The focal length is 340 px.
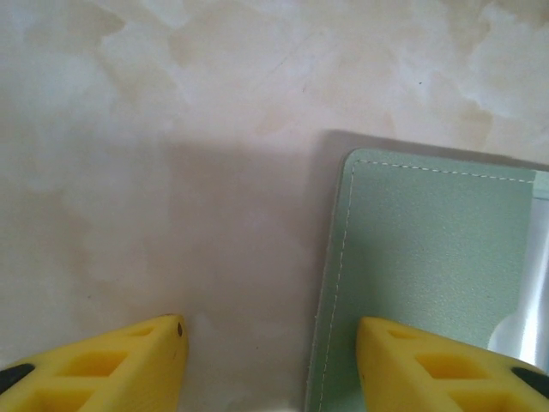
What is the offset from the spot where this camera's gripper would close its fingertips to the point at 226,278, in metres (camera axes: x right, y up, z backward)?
(-0.013, 0.015, -0.001)

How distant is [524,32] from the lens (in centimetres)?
9.9

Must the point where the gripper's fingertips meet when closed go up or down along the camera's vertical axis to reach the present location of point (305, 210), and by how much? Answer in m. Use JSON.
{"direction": "up", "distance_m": 0.034}

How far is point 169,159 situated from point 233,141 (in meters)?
0.018

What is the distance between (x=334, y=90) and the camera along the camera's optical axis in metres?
0.094

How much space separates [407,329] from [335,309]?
19mm

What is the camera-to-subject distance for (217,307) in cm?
9.5

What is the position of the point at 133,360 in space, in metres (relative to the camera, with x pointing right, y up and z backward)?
(-0.027, -0.030, -0.066)

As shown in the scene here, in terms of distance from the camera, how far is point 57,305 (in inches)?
3.55

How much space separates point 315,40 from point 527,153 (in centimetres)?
7.3

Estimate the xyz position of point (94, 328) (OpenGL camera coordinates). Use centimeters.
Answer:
(-4.8, -3.3, -9.2)

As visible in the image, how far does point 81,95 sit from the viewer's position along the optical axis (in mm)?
86

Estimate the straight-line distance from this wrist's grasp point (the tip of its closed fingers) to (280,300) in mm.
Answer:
9

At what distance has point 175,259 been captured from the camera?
93 mm

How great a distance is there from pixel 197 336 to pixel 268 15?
0.090 meters

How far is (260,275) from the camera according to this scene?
0.314 feet

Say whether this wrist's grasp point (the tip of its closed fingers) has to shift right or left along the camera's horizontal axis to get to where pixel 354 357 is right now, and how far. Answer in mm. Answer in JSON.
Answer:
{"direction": "right", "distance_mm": 23}

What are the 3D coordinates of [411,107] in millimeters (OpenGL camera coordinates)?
(41, 29, -97)

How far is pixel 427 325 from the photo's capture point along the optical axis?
9.6 cm

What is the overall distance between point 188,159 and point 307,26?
0.160 feet

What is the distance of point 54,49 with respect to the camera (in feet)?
0.278

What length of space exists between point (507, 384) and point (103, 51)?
114 millimetres
